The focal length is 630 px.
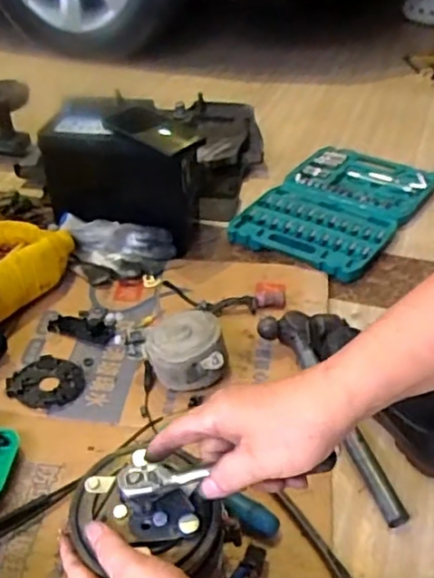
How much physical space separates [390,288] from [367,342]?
686 millimetres

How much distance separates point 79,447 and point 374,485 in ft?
1.157

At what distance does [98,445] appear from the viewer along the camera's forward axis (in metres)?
0.750

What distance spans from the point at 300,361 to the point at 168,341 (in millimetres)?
181

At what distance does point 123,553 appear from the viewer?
40.1cm

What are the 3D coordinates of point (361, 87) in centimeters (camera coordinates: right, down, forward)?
(39.3, -53.9, 182.4)

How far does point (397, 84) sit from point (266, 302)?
113.0 cm

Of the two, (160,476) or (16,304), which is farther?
(16,304)

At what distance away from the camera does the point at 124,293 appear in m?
1.001

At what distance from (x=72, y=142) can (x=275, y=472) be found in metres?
0.763

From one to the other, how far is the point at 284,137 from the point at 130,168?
1.666ft

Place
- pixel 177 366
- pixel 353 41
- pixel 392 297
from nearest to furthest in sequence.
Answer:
pixel 177 366 → pixel 392 297 → pixel 353 41

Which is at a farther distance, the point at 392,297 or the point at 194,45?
the point at 194,45

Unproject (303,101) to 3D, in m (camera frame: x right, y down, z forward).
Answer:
(0.221, -0.475, 1.723)

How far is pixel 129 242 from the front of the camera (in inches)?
41.16

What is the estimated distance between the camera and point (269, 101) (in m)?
1.707

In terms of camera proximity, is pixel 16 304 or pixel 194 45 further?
pixel 194 45

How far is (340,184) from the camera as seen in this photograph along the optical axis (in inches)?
51.19

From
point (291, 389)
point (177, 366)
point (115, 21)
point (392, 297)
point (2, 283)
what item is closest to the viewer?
point (291, 389)

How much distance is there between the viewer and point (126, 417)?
31.12 inches

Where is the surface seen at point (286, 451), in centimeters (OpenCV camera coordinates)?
(4.3, 10.1, 38.1)

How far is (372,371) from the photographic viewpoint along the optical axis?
37.8 centimetres

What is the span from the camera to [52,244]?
3.152 feet
